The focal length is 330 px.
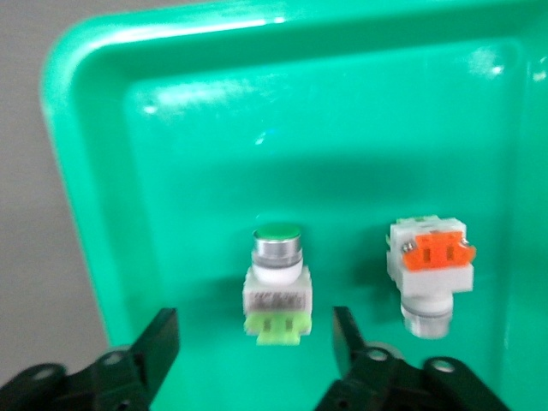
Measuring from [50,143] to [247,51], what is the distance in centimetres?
12.3

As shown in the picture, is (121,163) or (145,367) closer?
(145,367)

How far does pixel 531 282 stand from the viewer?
19.1 centimetres

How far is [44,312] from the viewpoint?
21.5 cm

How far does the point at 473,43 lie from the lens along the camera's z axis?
169 mm

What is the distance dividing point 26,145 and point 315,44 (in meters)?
0.17

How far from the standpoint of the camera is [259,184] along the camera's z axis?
191mm

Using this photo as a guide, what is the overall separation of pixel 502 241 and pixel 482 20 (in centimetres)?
12.2

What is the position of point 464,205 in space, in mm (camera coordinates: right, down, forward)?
(110, -2, 193)

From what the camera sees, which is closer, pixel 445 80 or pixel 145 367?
pixel 145 367

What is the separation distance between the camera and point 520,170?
0.605ft

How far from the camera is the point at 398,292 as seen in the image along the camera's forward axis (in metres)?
0.21

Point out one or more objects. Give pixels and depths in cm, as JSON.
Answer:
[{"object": "green button", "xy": [277, 279], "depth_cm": 17.8}]

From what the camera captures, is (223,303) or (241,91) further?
(223,303)

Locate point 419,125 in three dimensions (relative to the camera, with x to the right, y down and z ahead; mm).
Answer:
(78, -46, 181)

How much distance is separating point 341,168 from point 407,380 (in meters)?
0.11

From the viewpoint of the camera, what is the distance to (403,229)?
0.18 meters

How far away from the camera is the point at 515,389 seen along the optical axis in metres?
0.21
